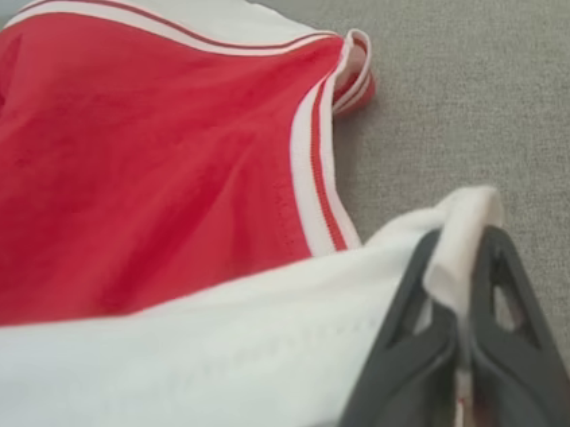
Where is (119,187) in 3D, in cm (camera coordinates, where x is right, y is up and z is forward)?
(-5.0, 0.8, 23.2)

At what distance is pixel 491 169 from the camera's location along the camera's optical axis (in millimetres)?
208

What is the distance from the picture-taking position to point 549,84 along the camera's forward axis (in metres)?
0.236

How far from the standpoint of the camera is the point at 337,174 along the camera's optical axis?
22.7 centimetres

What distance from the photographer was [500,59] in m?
0.259

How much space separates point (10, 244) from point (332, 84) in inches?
4.17

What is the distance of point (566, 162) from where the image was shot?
0.201 meters

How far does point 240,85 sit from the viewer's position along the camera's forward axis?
257 mm

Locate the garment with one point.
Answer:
[460,243]

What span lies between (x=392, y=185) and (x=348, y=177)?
1.7cm

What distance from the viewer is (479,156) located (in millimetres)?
214

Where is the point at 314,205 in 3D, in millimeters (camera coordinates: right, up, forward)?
(9, 2, 194)

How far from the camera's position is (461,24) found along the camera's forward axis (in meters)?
0.295

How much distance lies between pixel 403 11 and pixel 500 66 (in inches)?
3.23

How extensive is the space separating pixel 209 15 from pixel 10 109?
3.61 inches
